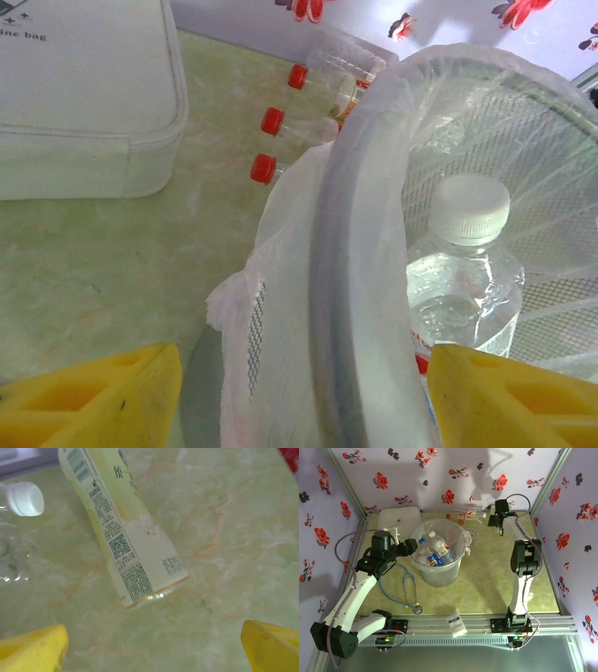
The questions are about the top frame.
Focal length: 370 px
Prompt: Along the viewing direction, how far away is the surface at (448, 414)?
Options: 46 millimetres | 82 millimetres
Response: 82 millimetres

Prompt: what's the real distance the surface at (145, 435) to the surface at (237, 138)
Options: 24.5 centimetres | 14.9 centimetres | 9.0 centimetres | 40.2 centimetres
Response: 40.2 centimetres

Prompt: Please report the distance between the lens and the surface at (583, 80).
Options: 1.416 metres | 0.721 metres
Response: 0.721 metres

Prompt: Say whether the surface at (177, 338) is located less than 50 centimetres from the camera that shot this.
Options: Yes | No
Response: Yes

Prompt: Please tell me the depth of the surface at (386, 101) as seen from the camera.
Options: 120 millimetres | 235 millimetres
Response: 120 millimetres

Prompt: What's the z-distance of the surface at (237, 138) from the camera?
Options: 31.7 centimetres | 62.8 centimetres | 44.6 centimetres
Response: 44.6 centimetres

